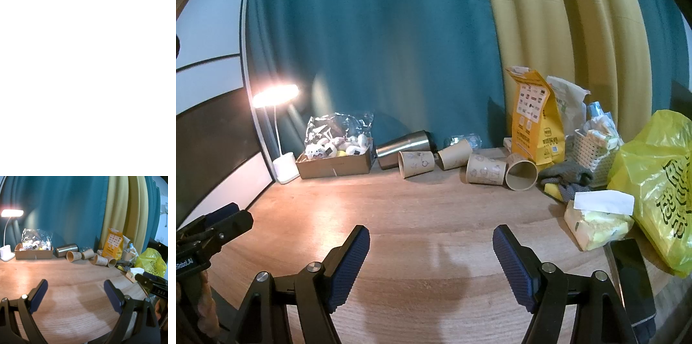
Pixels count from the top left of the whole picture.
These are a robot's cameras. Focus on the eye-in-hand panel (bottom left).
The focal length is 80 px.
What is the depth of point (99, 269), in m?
0.486
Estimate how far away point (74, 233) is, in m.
0.592
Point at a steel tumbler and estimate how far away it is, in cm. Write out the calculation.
Pixel: (66, 251)
Edge pixels: (55, 253), (78, 247)
Span in pixels = √((78 - 55)² + (253 - 247)²) = 24 px
Actual span ≈ 16.8 cm
Depth = focal length · actual span / span in pixels = 80 · 16.8 / 24 = 56.0 cm
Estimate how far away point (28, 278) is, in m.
0.310
